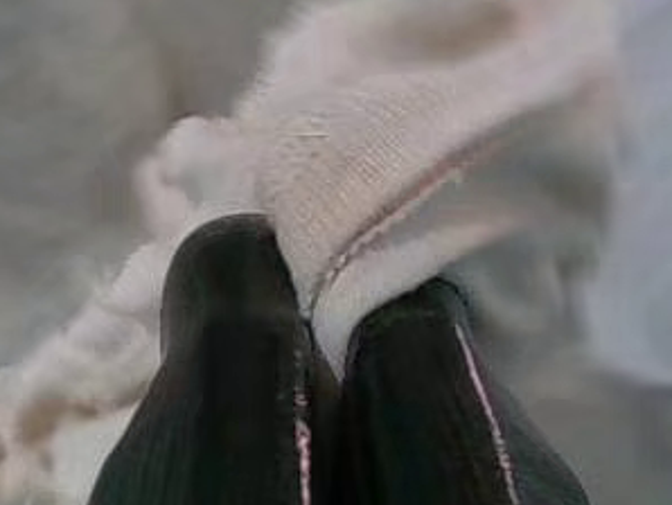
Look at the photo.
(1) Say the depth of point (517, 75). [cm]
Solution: Approx. 8.6 cm
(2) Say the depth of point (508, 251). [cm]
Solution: Approx. 8.2 cm
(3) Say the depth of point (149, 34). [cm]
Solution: Approx. 91.2 cm
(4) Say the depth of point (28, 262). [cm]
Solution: Approx. 78.6 cm
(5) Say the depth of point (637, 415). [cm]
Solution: Approx. 94.6 cm
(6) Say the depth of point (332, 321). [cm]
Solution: Approx. 7.4 cm
